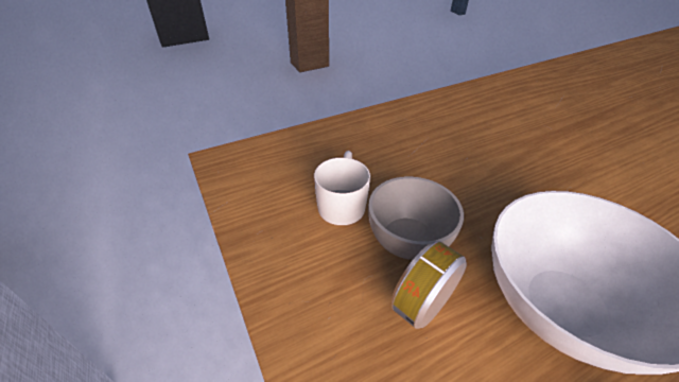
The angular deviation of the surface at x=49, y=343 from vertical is 0°.
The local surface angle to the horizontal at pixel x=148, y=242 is 0°.
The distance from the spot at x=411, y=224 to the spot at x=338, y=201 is 10.3 cm.
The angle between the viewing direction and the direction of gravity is 47°.
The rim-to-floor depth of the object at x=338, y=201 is 5.5 cm.
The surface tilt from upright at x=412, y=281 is 47°.
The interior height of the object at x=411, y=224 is 5.3 cm.
